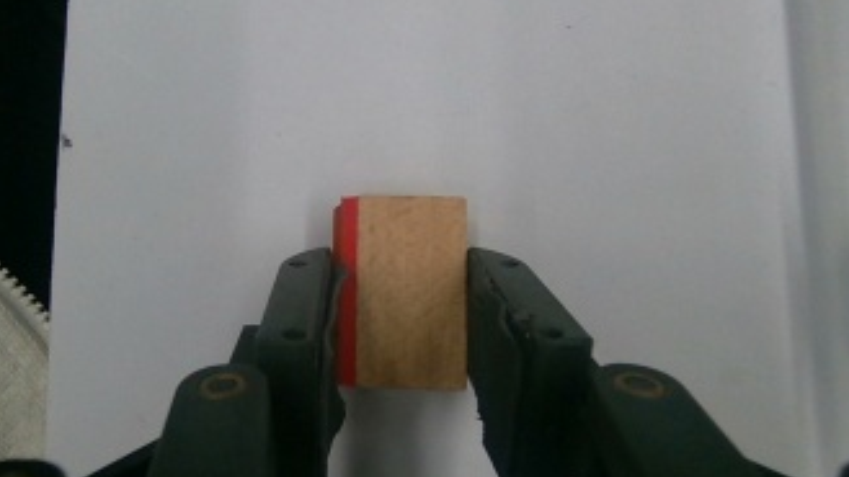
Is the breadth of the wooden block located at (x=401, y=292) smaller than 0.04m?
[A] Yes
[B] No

[A]

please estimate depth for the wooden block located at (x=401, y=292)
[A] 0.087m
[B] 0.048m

[A]

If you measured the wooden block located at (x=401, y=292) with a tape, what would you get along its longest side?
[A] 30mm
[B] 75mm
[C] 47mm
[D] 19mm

[A]

